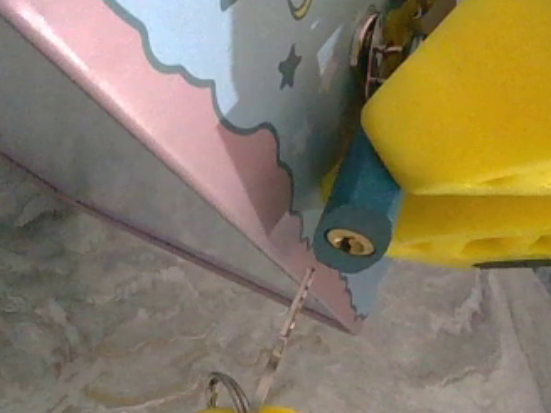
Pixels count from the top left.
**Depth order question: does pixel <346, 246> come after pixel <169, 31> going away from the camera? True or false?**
True

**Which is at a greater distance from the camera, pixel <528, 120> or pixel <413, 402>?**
pixel <413, 402>

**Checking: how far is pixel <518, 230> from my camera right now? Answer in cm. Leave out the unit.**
11.0

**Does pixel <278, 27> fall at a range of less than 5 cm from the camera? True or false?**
False

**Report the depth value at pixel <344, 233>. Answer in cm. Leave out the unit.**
10.3

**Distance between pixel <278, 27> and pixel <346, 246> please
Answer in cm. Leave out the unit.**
3.5

